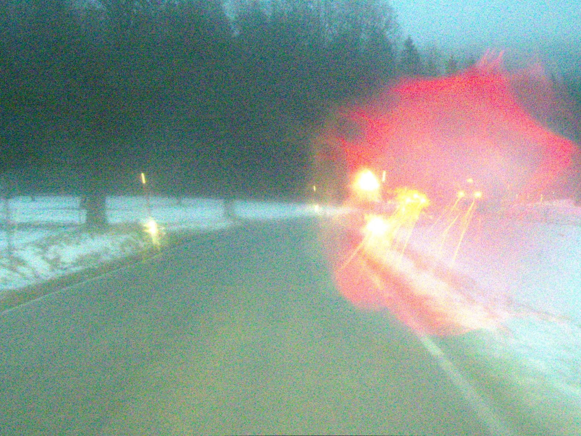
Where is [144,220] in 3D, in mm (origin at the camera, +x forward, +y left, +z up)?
(45289, 5309, -80)

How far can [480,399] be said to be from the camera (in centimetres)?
936

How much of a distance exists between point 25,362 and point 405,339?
3.92 m

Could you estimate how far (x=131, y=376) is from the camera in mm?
10186

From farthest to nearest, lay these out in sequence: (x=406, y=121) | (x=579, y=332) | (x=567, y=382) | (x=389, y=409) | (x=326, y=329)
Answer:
1. (x=406, y=121)
2. (x=579, y=332)
3. (x=326, y=329)
4. (x=567, y=382)
5. (x=389, y=409)

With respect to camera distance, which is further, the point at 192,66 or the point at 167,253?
the point at 192,66

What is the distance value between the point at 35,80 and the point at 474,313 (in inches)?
1179

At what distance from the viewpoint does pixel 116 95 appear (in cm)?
4569

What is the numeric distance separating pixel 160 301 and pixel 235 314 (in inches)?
82.3

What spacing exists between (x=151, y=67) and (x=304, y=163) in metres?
11.8

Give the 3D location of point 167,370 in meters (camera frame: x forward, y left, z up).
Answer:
(10.55, 1.04, -1.29)

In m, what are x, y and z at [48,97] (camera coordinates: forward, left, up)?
(45.14, 8.76, 4.31)

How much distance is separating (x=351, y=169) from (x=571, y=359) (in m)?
43.9

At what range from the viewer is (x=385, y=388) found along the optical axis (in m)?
9.72

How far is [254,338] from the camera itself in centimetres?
1297

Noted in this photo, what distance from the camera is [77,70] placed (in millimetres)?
48328

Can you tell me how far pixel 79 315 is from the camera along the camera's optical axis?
15031 mm

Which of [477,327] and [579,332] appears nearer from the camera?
[477,327]

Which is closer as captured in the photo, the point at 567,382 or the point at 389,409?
the point at 389,409

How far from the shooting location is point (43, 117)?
41648 mm

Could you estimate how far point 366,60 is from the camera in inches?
2221

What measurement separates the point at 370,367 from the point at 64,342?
11.8 feet

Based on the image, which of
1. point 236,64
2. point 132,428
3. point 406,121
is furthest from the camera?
point 406,121
